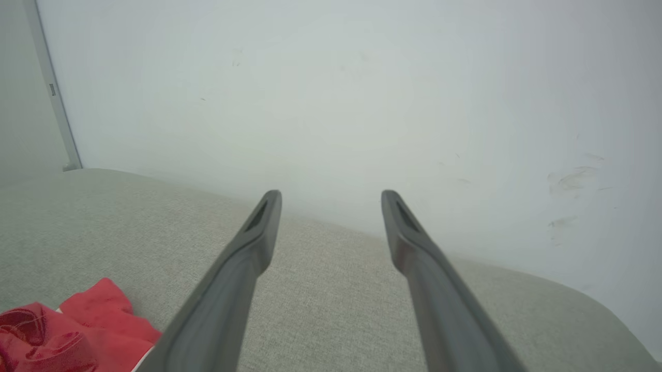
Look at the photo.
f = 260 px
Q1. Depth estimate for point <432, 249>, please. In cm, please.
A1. 7.8 cm, roughly.

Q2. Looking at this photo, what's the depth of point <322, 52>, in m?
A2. That's 0.529 m.

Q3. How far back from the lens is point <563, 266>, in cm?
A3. Around 52.6 cm.

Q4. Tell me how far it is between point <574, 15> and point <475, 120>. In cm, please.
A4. Around 21.9 cm.

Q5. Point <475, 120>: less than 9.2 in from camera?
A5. nope

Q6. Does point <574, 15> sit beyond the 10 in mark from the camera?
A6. yep

